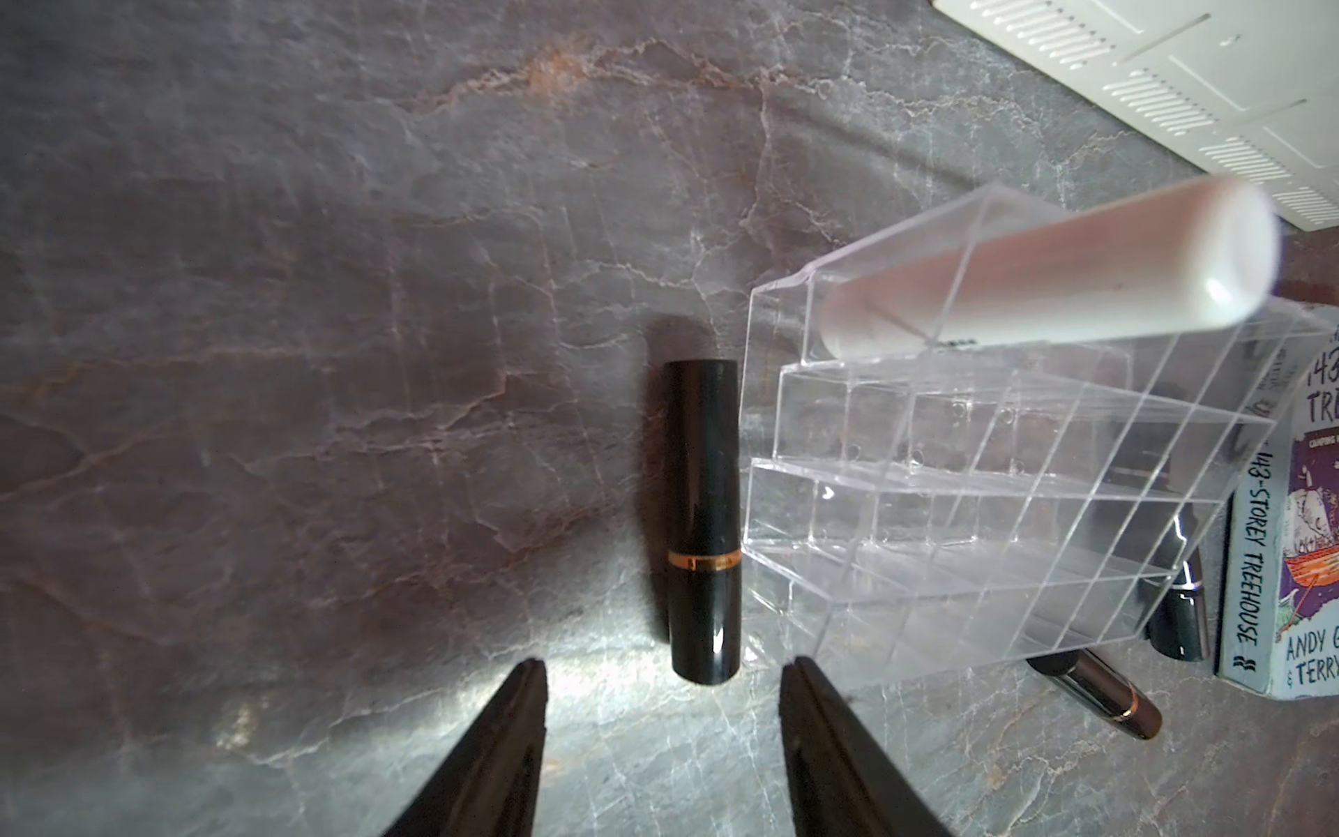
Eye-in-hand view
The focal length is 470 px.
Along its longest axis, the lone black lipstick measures 8 centimeters.
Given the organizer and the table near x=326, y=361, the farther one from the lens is the organizer.
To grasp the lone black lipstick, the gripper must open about 2 centimeters.
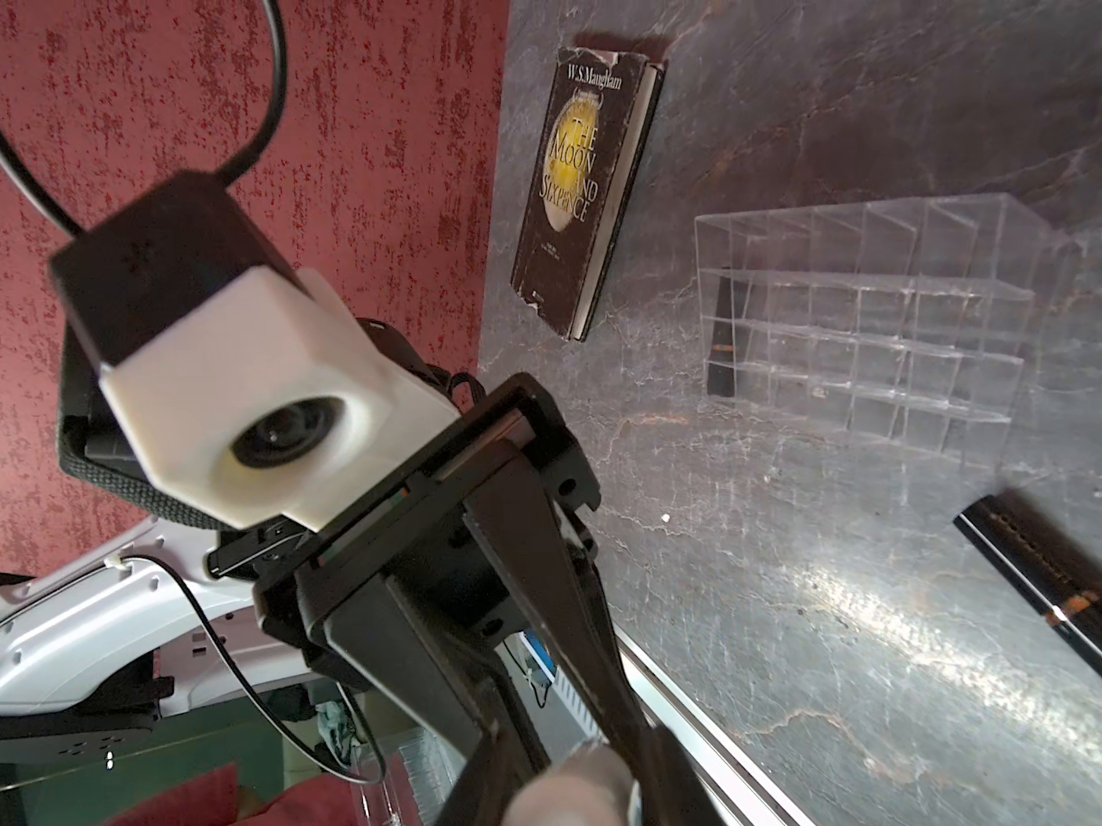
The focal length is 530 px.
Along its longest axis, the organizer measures 21 centimeters.
